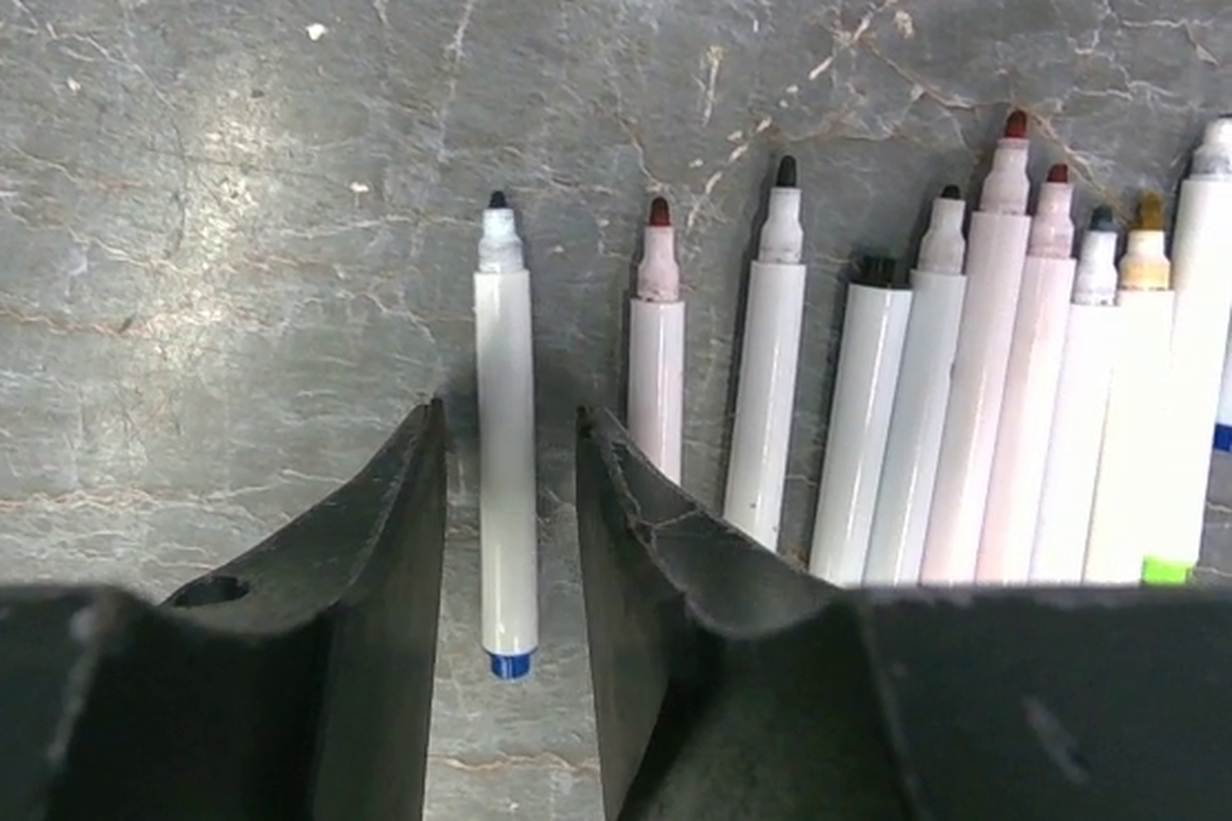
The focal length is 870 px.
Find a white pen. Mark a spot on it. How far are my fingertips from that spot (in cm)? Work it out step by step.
Where the fingertips would meet: at (511, 434), depth ≈ 14.9 cm
White pen: at (501, 283), depth ≈ 14.3 cm
Ahead = object depth − fingertip depth = 14.3 − 14.9 = -0.6 cm
Right of the fingertips ≈ -0.2 cm
Down from the fingertips ≈ -2.5 cm
Distance = √(ahead² + right² + down²) = √((-0.6)² + (-0.2)² + (-2.5)²) = 2.6 cm
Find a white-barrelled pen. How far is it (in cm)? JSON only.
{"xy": [659, 310], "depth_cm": 14.2}
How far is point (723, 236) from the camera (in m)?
0.15
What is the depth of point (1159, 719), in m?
0.03
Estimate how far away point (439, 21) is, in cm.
14.1
